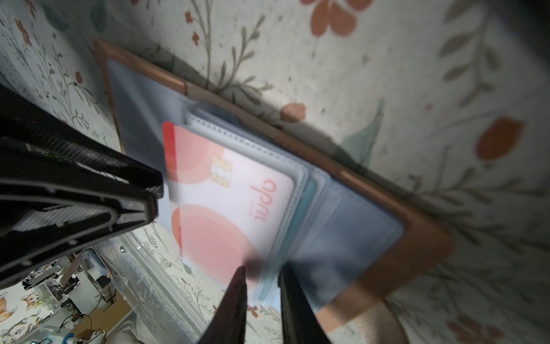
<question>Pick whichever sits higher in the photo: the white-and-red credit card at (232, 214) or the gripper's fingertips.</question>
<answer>the white-and-red credit card at (232, 214)</answer>
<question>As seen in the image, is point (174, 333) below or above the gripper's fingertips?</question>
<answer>below</answer>
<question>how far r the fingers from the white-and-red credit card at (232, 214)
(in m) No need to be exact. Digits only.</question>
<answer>0.04</answer>
